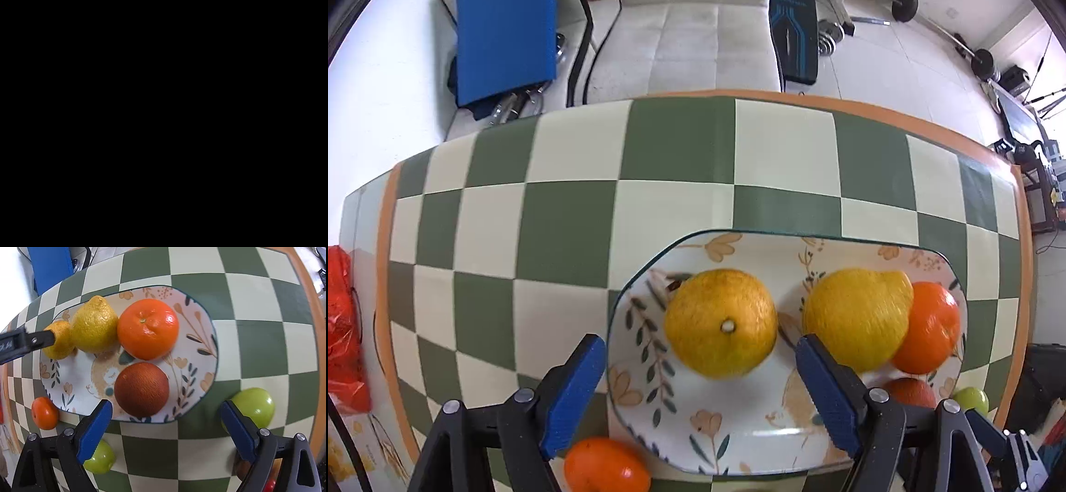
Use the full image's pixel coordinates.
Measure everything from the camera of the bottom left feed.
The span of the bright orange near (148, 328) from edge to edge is 6 cm.
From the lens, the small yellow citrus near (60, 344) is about 15 cm away.
